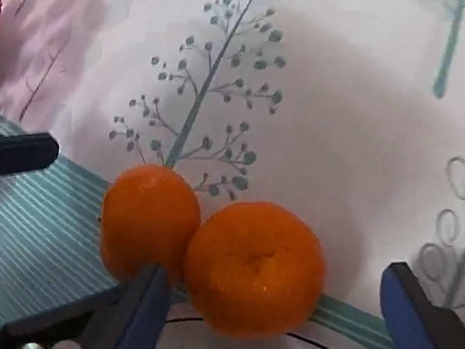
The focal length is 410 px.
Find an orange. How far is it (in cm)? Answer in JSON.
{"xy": [252, 264], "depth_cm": 11.6}
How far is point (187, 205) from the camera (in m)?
0.134
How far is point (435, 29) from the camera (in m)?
0.165
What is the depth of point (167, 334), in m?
0.152
